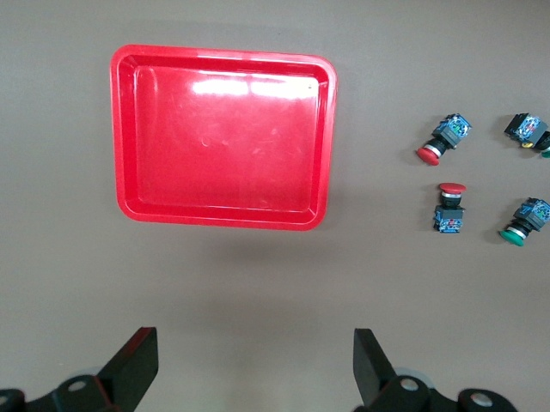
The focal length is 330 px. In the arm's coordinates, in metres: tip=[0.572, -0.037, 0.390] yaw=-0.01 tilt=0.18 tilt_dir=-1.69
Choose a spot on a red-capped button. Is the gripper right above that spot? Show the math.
Red-capped button: pixel (424, 154)
Spot straight below the gripper: (275, 184)
Gap right in the image ≈ 0.231 m
Gap up in the image ≈ 0.048 m
Image right, in the arm's axes = (cos(yaw), sin(yaw)) = (cos(-0.01), sin(-0.01)) = (1.000, -0.010)
Image up, in the arm's axes = (-sin(yaw), cos(yaw)) = (0.010, 1.000)
Move = gap right × image right + gap up × image up = 0.231 × (1.000, -0.010) + 0.048 × (0.010, 1.000) = (0.231, 0.046) m
New position = tip + move = (0.572, -0.037) + (0.231, 0.046) = (0.803, 0.009) m
Distance to move = √(0.231² + 0.046²) = 0.236 m
Lined up (within 0.02 m)? 0.236 ≥ 0.02, so no
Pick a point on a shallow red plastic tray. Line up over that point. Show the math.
Shallow red plastic tray: pixel (224, 130)
Spot straight below the gripper: (275, 184)
Gap right in the image ≈ -0.078 m
Gap up in the image ≈ 0.088 m
Image right, in the arm's axes = (cos(yaw), sin(yaw)) = (cos(-0.01), sin(-0.01)) = (1.000, -0.010)
Image up, in the arm's axes = (-sin(yaw), cos(yaw)) = (0.010, 1.000)
Move = gap right × image right + gap up × image up = -0.078 × (1.000, -0.010) + 0.088 × (0.010, 1.000) = (-0.077, 0.089) m
New position = tip + move = (0.572, -0.037) + (-0.077, 0.089) = (0.495, 0.052) m
Distance to move = √((-0.077)² + 0.089²) = 0.118 m
Lined up before the move (within 0.02 m)? 0.118 ≥ 0.02, so no
